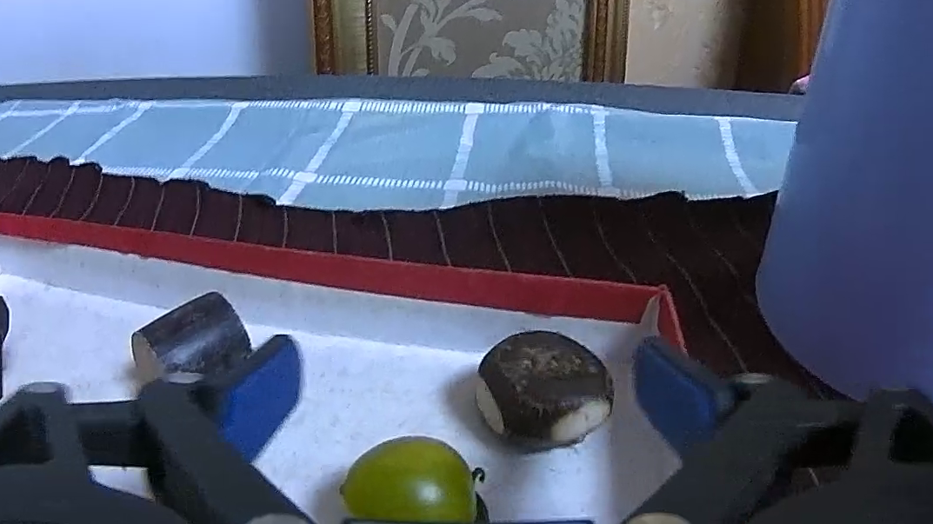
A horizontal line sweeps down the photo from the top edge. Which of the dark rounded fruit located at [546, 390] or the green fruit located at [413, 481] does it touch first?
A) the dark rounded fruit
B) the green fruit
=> A)
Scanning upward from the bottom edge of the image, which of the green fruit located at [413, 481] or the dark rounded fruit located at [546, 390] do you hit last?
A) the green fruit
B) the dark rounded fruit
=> B)
